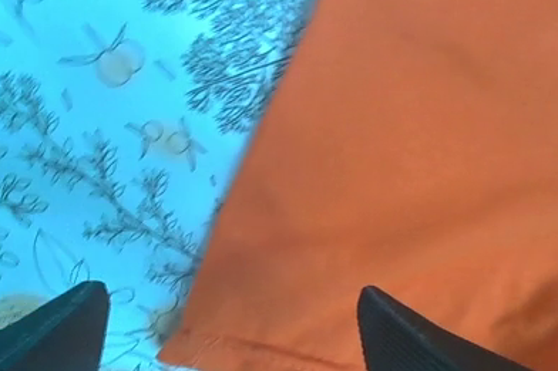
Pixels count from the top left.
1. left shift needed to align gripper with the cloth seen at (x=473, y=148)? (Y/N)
N
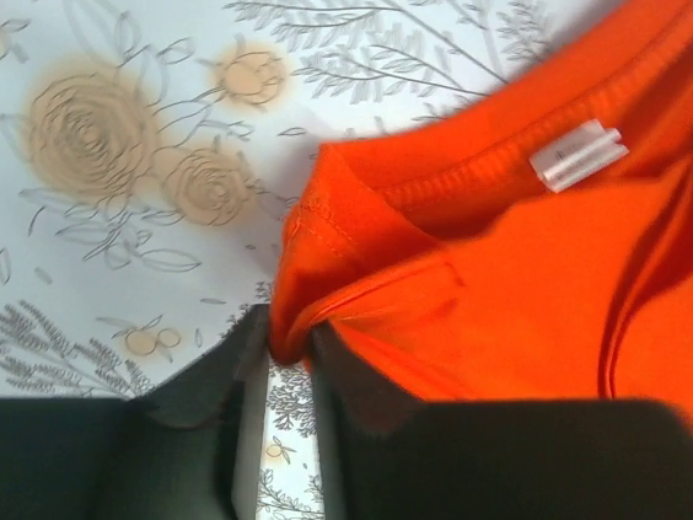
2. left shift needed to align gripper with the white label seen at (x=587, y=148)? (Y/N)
N
